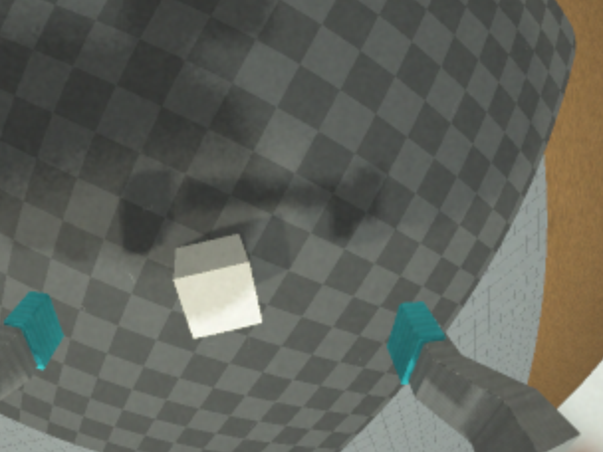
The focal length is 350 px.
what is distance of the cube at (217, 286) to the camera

0.12 meters

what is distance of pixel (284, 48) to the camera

0.13 meters

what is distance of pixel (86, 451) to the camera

0.17 meters

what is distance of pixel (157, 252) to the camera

0.14 meters

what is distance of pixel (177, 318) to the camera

0.15 meters

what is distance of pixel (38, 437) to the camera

0.15 meters

